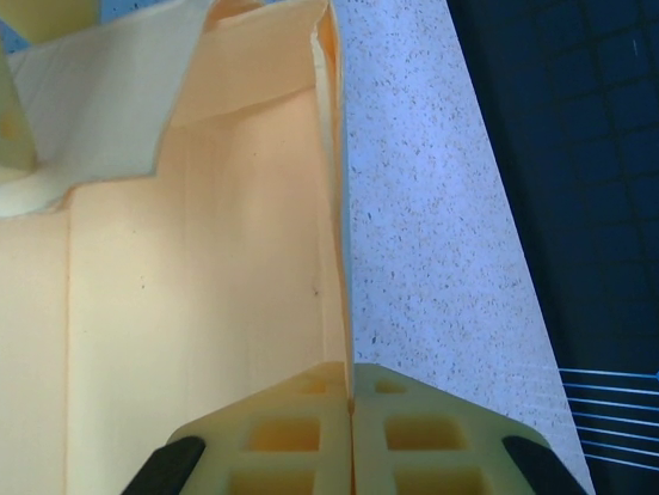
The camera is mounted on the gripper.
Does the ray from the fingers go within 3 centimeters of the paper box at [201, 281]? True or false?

False.

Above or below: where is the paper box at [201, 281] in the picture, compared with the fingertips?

Above.

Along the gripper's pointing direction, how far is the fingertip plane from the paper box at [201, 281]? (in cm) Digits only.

4.8

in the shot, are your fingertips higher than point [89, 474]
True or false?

True.

